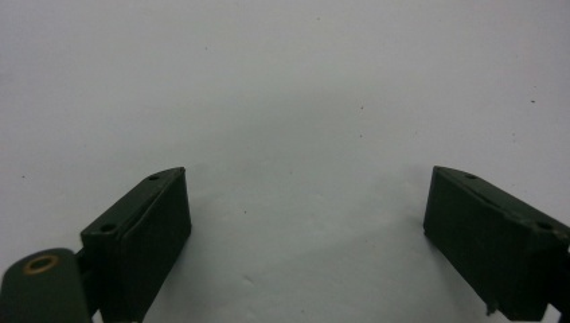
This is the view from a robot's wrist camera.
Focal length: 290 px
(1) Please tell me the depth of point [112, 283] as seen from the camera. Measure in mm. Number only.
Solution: 60
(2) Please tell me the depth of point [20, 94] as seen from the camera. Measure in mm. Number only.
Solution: 131
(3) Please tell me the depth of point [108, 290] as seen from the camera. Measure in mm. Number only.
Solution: 61
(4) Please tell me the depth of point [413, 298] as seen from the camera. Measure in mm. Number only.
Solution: 96
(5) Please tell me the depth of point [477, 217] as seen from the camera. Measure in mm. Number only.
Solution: 67
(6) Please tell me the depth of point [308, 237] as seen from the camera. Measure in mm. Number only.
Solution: 106
